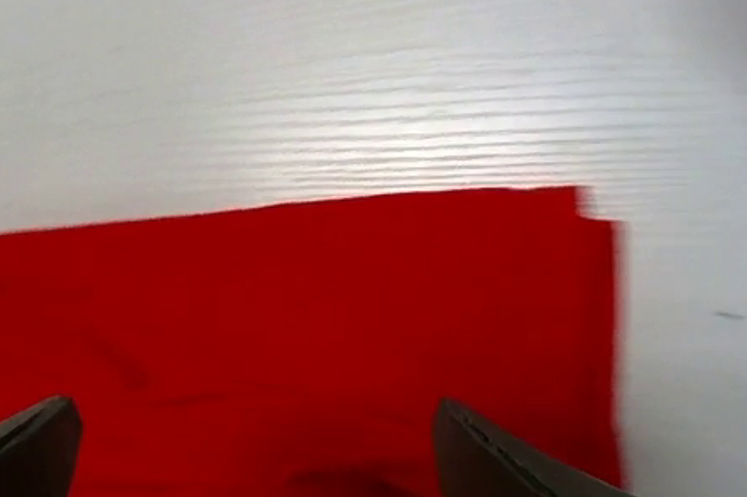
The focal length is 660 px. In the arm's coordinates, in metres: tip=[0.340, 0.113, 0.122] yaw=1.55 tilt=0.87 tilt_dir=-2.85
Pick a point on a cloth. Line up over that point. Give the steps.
Cloth: pixel (257, 362)
Going straight down, the gripper lands at: (363, 364)
Error right in the image: about -0.043 m
Error up in the image: about -0.001 m
Image right, in the arm's axes = (cos(yaw), sin(yaw)) = (cos(1.55), sin(1.55)) = (0.021, 1.000)
Image up, in the arm's axes = (-sin(yaw), cos(yaw)) = (-1.000, 0.021)
Move = error right * image right + error up * image up = -0.043 * (0.021, 1.000) + (-0.001) * (-1.000, 0.021) = (0.000, -0.043) m
Target = tip + move = (0.340, 0.113) + (0.000, -0.043) = (0.340, 0.070) m
Distance to move = sqrt(0.000^2 + (-0.043)^2) = 0.043 m
Lined up before moving (within 0.02 m)? 0.043 >= 0.02, so no
